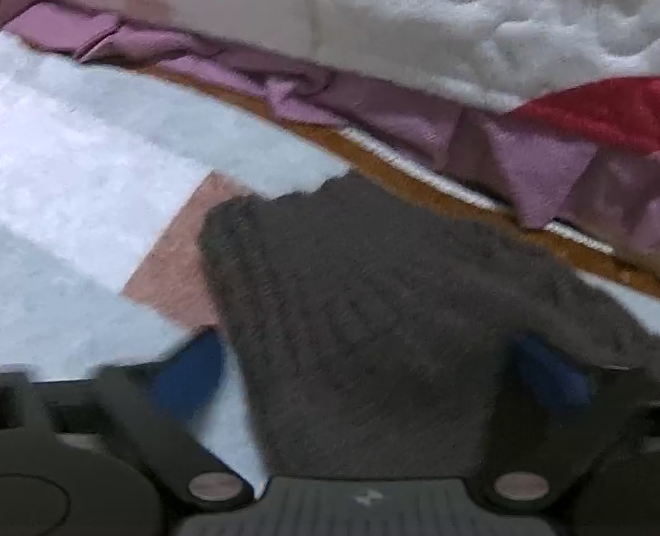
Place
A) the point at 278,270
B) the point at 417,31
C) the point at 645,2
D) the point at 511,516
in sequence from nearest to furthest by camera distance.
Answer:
the point at 511,516, the point at 645,2, the point at 417,31, the point at 278,270

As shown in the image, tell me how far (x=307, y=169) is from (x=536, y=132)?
0.366ft

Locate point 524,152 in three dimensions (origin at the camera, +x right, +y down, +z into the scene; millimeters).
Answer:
(81, -48, 204)

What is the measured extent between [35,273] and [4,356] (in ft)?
0.133

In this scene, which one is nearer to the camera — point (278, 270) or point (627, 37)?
point (627, 37)

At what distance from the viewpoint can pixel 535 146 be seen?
201 millimetres

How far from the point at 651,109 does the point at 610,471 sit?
0.167 meters

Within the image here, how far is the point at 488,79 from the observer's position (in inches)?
7.32

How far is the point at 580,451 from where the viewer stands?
0.067 meters

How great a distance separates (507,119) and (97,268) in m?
0.183

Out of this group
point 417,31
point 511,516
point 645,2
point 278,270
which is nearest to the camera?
point 511,516

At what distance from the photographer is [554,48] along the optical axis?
6.60 inches

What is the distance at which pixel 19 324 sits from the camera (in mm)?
185

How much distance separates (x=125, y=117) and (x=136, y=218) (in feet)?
0.209

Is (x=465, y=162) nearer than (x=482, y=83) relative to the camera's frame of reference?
No

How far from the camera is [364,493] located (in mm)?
62

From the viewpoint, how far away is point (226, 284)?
0.715 ft

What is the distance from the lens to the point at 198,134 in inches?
9.97

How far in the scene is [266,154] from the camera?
25.3 cm

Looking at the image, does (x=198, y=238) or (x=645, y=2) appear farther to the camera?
(x=198, y=238)

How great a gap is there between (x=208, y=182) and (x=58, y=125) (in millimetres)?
92

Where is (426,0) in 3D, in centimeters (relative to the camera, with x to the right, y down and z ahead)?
(3.4, -9.7, 17.1)

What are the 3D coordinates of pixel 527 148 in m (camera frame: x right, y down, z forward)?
(0.082, -0.049, 0.202)
